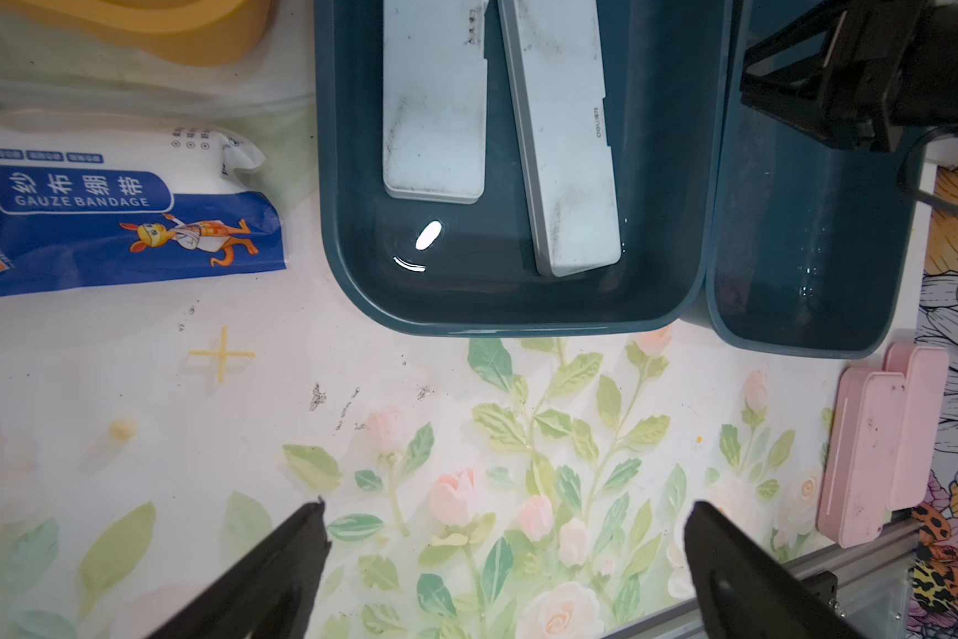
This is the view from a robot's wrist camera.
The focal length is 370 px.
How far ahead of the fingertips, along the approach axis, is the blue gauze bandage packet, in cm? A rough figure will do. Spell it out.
twelve centimetres
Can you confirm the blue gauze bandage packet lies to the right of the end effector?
no
